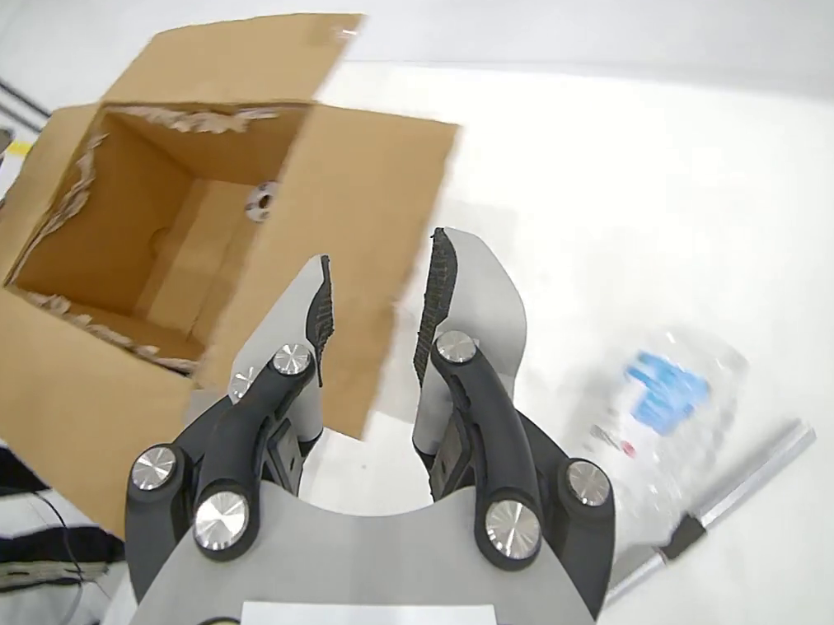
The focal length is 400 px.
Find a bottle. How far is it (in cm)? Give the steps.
Position in the image: (656, 436)
Edge pixels: (604, 406), (707, 471)
Size in pixels = √((707 − 604)² + (471 − 406)²) = 122 px
Real size ≈ 7.8 cm
Distance from the camera = focal length × real size / size in pixels = 400 × 7.8 / 122 = 25.6 cm
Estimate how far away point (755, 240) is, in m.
0.31
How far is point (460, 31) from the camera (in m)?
1.36
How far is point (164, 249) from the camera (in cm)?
56.0
